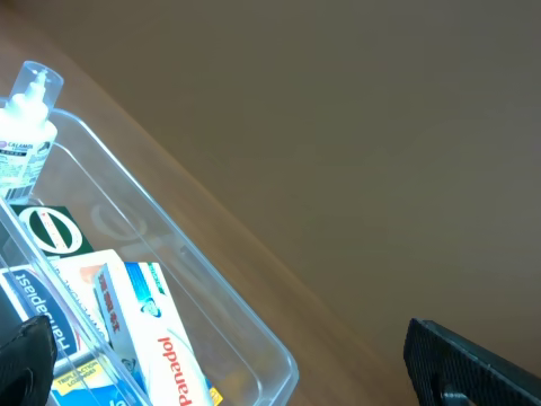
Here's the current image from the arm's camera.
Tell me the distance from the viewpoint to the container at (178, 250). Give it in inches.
I'd say 12.0 in.
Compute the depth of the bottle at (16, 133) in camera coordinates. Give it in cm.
Approximately 26.3 cm.
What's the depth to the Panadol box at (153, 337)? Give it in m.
Roughly 0.245 m.
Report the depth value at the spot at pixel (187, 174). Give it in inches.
That's 27.4 in.
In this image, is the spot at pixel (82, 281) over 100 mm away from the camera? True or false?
true
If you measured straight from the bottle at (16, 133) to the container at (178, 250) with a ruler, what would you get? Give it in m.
About 0.155 m apart.
